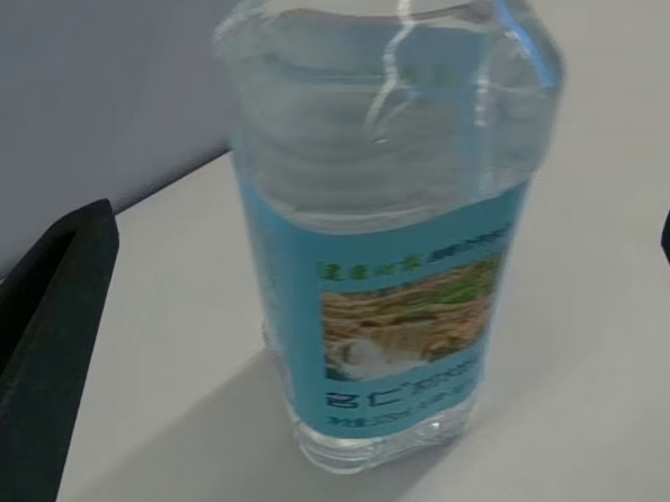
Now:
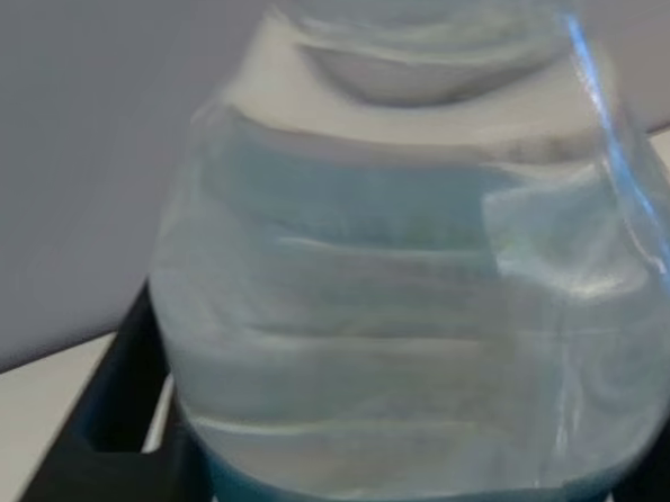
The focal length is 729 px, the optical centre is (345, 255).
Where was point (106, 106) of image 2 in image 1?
[74, 17]
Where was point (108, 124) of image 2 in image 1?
[79, 33]
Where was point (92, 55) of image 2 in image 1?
out of view
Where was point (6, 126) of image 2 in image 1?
out of view
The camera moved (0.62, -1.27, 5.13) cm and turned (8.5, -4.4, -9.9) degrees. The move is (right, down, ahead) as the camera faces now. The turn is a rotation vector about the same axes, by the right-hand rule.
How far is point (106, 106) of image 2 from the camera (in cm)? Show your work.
Match in image 1: (74, 17)
Lens distortion: small
Corrected for the turn = (74, 17) rotated by (-8.5, 4.4, 9.9) degrees = (178, 100)
Parallax in x = 178 - 106 = 72 px
Pixels from centre = 178 - 345 = -167 px
Depth = (focal length × move right - pixels from centre × move ahead) / parallax = (729 × 0.62 - (-167) × 5.13) / 72 = (451.98 - (-856.71)) / 72 = 1308.69 / 72 = 18.2 cm
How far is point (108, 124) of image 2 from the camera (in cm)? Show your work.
Match in image 1: (79, 33)
Lens distortion: small
Corrected for the turn = (79, 33) rotated by (-8.5, 4.4, 9.9) degrees = (179, 115)
Parallax in x = 179 - 108 = 71 px
Pixels from centre = 179 - 345 = -166 px
Depth = (focal length × move right - pixels from centre × move ahead) / parallax = (729 × 0.62 - (-166) × 5.13) / 71 = (451.98 - (-851.58)) / 71 = 1303.56 / 71 = 18.4 cm
